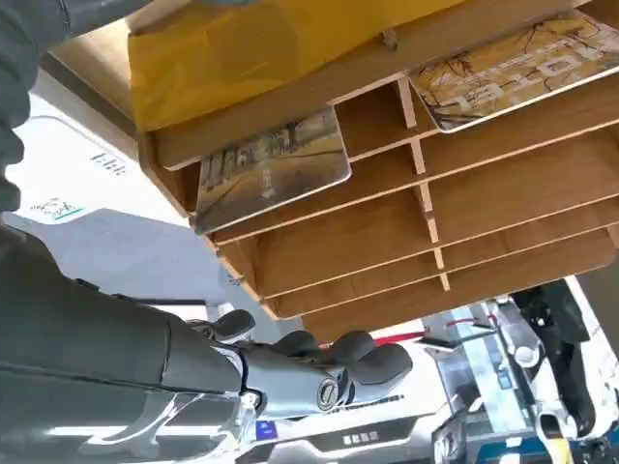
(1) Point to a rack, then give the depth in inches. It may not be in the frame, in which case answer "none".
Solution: (484, 194), 8.7 inches
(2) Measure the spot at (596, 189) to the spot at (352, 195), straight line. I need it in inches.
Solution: Somewhere around 5.0 inches.
